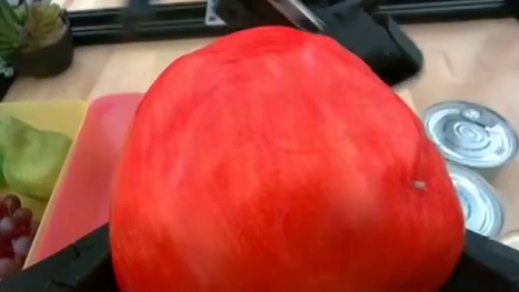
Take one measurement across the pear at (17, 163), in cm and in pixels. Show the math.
Actual span ≈ 6.1 cm
Edge pixels: (9, 185), (32, 126)
Apparent span = √((32 − 9)² + (185 − 126)²) = 63 px
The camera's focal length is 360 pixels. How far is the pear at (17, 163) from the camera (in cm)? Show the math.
Distance from the camera = focal length × actual span ÷ apparent span = 360 × 6.1 ÷ 63 = 34.9 cm
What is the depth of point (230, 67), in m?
0.072
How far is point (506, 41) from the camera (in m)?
0.466
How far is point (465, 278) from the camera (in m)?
0.068
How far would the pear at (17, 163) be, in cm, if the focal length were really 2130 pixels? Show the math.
Distance from the camera = focal length × actual span ÷ apparent span = 2130 × 6.1 ÷ 63 = 206.2 cm
